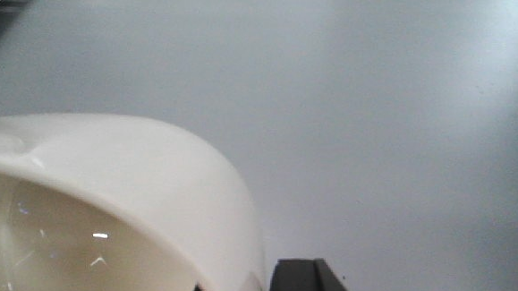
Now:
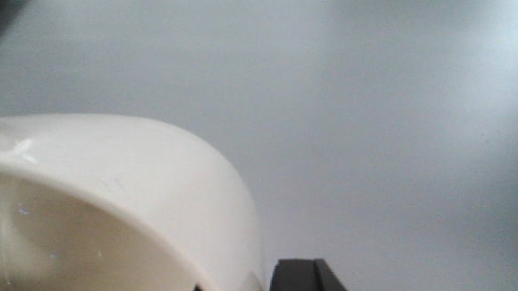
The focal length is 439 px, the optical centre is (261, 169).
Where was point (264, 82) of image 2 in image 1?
[277, 41]
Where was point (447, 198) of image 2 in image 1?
[444, 138]
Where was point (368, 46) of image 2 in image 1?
[374, 9]
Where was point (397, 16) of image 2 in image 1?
out of view
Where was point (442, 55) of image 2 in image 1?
[443, 18]
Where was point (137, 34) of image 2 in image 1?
[158, 0]
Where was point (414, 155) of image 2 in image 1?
[415, 102]
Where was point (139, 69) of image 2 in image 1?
[160, 30]
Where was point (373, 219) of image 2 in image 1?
[375, 156]
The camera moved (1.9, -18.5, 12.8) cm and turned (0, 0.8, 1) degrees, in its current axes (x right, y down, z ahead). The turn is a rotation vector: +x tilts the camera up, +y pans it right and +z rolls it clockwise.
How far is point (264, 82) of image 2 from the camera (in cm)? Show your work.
Match in image 1: (277, 41)
Lens distortion: small
Corrected for the turn = (277, 41) rotated by (0, -0.8, -1) degrees = (269, 41)
Shift in y = 41 - 82 = -41 px
Pixels from centre = 41 - 169 = -128 px
Depth = (focal length * move down - pixels from centre * move ahead) / shift = (439 * (-18.5) - (-128) * 12.8) / (-41) = (-8121.5 - (-1638.4)) / (-41) = -6483.1 / (-41) = 158.1 cm
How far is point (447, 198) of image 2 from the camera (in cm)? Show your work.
Match in image 1: (444, 138)
Lens distortion: small
Corrected for the turn = (444, 138) rotated by (0, -0.8, -1) degrees = (436, 135)
Shift in y = 135 - 198 = -63 px
Pixels from centre = 135 - 169 = -34 px
Depth = (focal length * move down - pixels from centre * move ahead) / shift = (439 * (-18.5) - (-34) * 12.8) / (-63) = (-8121.5 - (-435.2)) / (-63) = -7686.3 / (-63) = 122.0 cm
